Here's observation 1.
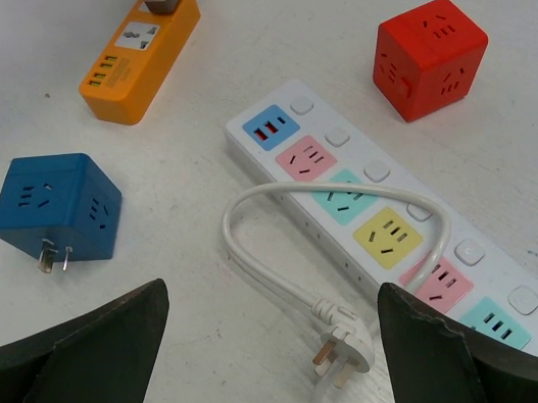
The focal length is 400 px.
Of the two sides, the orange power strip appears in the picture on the left.
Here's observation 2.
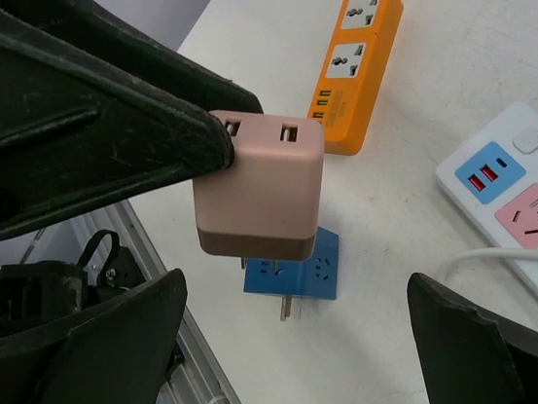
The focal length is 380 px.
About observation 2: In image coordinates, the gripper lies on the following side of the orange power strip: left.
